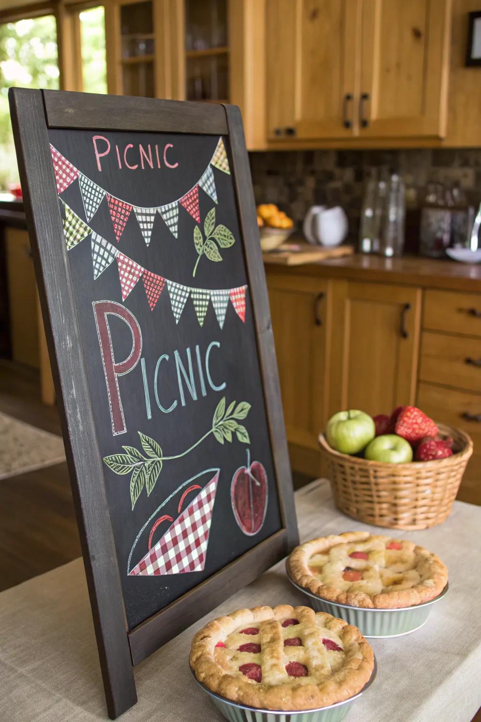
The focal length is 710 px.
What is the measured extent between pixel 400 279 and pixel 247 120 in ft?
3.81

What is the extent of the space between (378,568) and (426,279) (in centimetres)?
186

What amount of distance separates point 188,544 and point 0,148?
204 inches

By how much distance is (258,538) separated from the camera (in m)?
0.96

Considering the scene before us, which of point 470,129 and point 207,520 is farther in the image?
point 470,129

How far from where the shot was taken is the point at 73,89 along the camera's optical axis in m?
3.95

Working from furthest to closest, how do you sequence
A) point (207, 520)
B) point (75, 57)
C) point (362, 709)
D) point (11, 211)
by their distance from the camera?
point (11, 211) > point (75, 57) > point (207, 520) > point (362, 709)

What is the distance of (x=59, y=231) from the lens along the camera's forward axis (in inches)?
27.2

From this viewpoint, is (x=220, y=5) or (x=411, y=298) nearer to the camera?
(x=411, y=298)

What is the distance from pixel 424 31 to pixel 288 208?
1.23 meters

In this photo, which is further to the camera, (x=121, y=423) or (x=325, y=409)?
(x=325, y=409)

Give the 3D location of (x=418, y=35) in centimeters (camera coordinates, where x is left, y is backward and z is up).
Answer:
(-69, -277, 126)

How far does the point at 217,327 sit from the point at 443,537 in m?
0.49

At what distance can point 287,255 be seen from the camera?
2.99 meters

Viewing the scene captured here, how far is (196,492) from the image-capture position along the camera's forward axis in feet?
2.82

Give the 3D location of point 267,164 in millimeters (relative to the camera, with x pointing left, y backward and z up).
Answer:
(-146, -3855, 1060)

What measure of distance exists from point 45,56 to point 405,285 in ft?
10.4

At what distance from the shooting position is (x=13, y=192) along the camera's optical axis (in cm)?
525

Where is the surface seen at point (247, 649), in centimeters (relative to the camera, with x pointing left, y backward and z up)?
(-1, -72, -29)

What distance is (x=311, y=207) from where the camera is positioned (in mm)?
3475

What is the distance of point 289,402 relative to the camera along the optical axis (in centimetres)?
323

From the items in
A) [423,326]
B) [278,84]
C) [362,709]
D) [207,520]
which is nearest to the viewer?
[362,709]

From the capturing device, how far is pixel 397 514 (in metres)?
1.09
